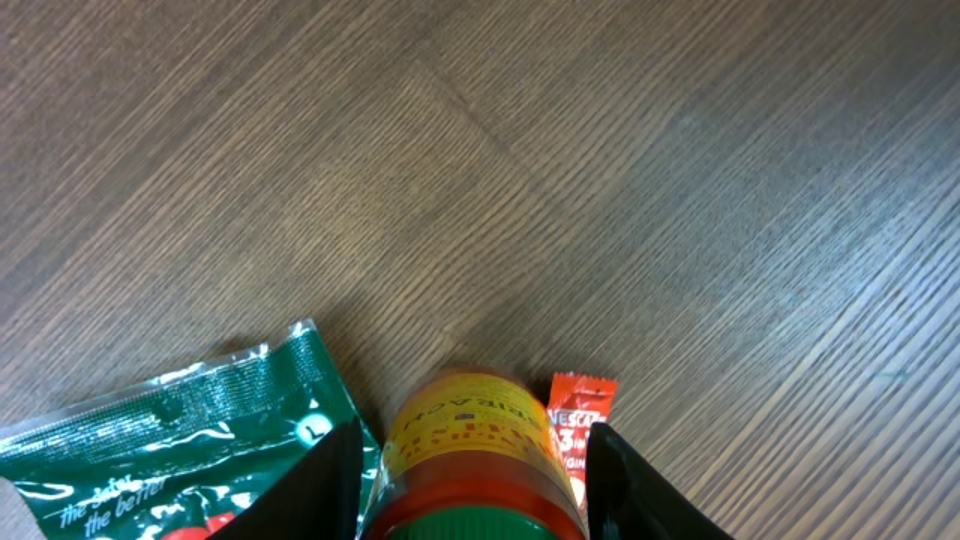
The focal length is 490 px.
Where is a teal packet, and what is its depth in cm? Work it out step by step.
Position in the image: (144, 464)
Opposite edges: (32, 509), (348, 394)
Apparent span = √((348 − 32)² + (509 − 394)²) = 336 px
True span ≈ 13.3 cm
Distance from the camera = focal length × true span ÷ apparent span = 490 × 13.3 ÷ 336 = 19.4 cm
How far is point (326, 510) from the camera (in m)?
0.072
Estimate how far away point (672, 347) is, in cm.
22.2
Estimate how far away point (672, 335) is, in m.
0.222
